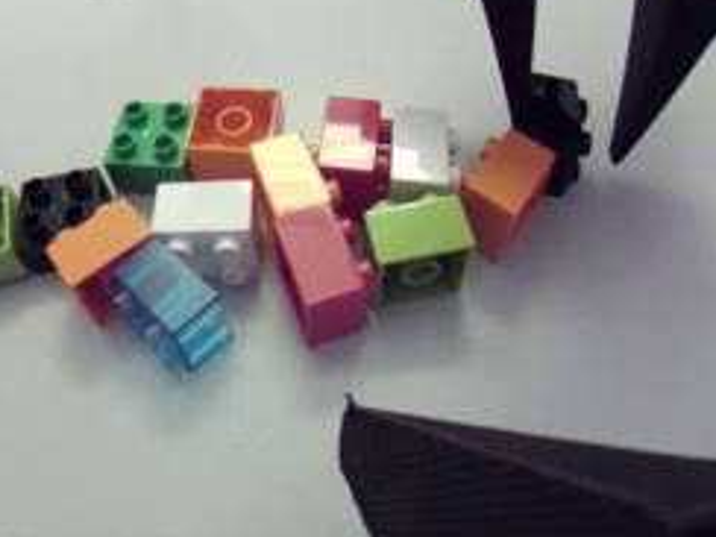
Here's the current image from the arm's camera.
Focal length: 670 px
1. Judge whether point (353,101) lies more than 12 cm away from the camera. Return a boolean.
true
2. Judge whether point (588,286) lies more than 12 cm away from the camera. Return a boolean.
true
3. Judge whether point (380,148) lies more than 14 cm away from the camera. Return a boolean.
true
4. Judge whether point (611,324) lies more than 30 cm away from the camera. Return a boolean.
false
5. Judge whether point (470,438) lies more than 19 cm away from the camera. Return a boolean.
false
